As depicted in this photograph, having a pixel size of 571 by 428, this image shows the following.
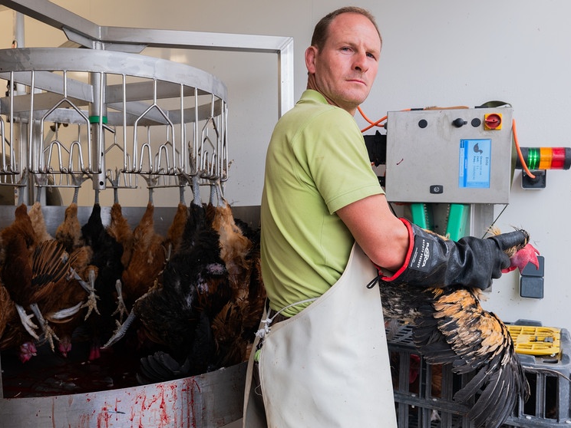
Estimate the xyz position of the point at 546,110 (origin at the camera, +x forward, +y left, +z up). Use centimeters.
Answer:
(201, -106, 42)

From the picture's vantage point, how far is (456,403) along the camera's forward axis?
131 cm

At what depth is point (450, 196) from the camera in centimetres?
177

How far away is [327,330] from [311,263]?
15 centimetres

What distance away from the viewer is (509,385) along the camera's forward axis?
116 cm

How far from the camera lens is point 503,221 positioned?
2068 mm

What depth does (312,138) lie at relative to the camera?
1.04m

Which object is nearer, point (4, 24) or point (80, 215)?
point (80, 215)

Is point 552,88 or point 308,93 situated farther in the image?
point 552,88

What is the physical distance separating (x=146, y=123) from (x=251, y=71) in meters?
0.70

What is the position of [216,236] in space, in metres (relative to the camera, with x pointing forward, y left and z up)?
(1.55, 0.22, -0.07)

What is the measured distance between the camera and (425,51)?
2.20 metres

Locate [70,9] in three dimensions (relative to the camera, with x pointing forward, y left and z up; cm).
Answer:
(310, 138, 132)

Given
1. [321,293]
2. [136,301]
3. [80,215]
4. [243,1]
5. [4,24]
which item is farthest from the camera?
[4,24]

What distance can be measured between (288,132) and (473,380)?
74 centimetres

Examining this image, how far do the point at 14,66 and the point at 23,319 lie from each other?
75 centimetres

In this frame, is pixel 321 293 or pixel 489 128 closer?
pixel 321 293

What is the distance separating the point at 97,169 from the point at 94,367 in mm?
827

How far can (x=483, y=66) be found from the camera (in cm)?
211

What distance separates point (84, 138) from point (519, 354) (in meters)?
2.89

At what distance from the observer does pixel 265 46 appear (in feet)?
6.09

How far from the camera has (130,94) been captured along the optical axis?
6.20 ft

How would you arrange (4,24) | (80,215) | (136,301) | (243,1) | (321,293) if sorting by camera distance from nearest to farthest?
(321,293) < (136,301) < (80,215) < (243,1) < (4,24)
